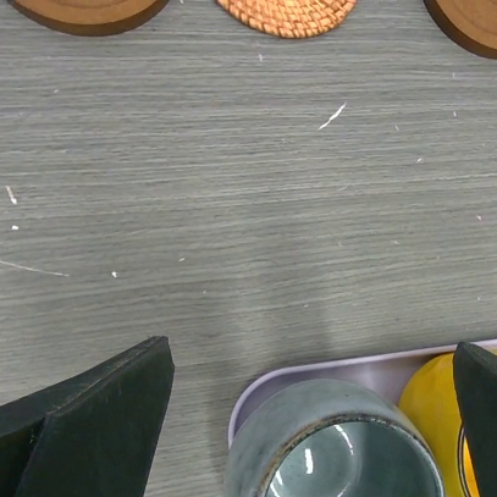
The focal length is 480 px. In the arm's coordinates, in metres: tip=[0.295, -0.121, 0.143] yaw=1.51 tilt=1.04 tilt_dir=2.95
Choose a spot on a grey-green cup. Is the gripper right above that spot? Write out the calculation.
Grey-green cup: at (333, 489)
Spot straight below the gripper: (264, 356)
Error right in the image ≈ 0.038 m
Error up in the image ≈ -0.073 m
Image right, in the arm's axes = (cos(yaw), sin(yaw)) = (cos(1.51), sin(1.51)) = (0.061, 0.998)
Image up, in the arm's axes = (-sin(yaw), cos(yaw)) = (-0.998, 0.061)
Move = error right × image right + error up × image up = 0.038 × (0.061, 0.998) + (-0.073) × (-0.998, 0.061) = (0.075, 0.033) m
New position = tip + move = (0.295, -0.121) + (0.075, 0.033) = (0.370, -0.088) m
Distance to move = √(0.075² + 0.033²) = 0.082 m
Lined up (within 0.02 m)? 0.082 ≥ 0.02, so no
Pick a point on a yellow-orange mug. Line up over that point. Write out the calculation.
Yellow-orange mug: at (429, 402)
Spot straight below the gripper: (264, 356)
Error right in the image ≈ 0.078 m
Error up in the image ≈ -0.023 m
Image right, in the arm's axes = (cos(yaw), sin(yaw)) = (cos(1.51), sin(1.51)) = (0.061, 0.998)
Image up, in the arm's axes = (-sin(yaw), cos(yaw)) = (-0.998, 0.061)
Move = error right × image right + error up × image up = 0.078 × (0.061, 0.998) + (-0.023) × (-0.998, 0.061) = (0.028, 0.076) m
New position = tip + move = (0.295, -0.121) + (0.028, 0.076) = (0.323, -0.045) m
Distance to move = √(0.028² + 0.076²) = 0.081 m
Lined up to begin with (within 0.02 m)? 0.081 ≥ 0.02, so no
